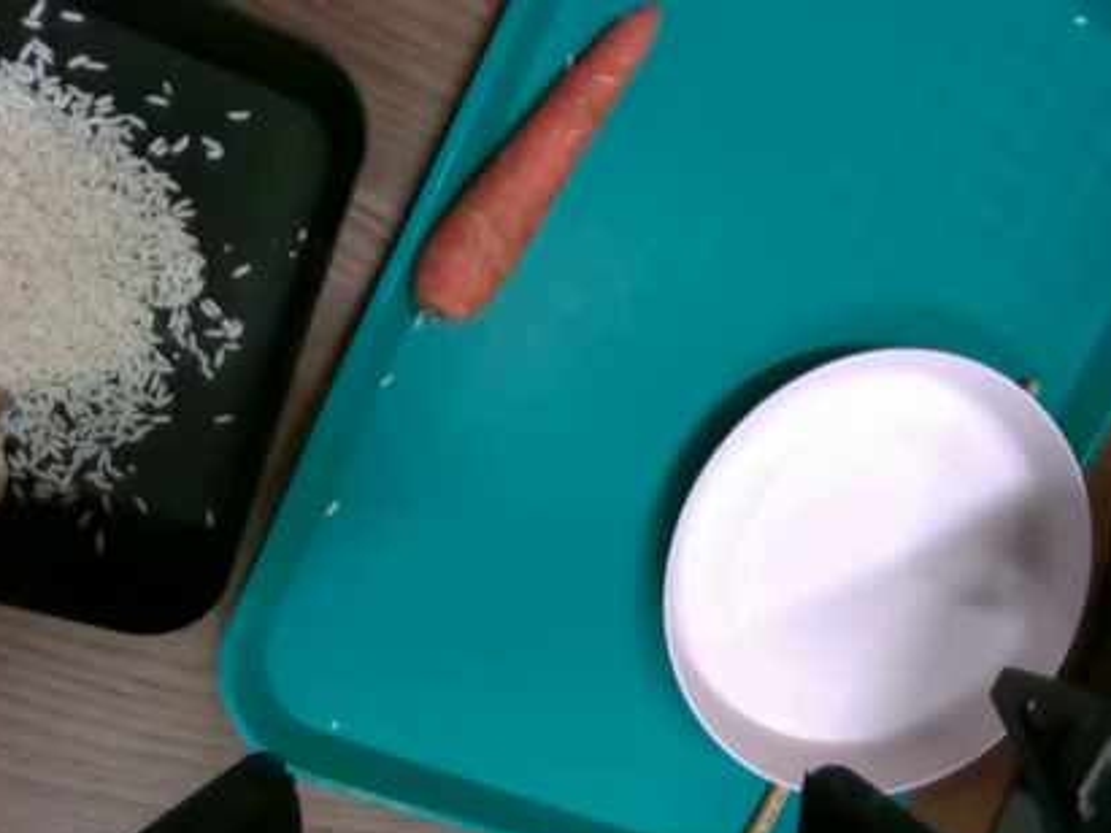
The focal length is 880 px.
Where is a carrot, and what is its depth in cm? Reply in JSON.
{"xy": [479, 242], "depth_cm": 28.5}
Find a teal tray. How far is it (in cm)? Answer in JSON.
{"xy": [936, 174], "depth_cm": 34.7}
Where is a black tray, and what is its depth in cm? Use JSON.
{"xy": [12, 555], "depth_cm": 28.9}
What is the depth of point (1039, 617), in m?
0.39
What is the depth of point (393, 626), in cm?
33.6
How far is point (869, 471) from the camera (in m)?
0.37
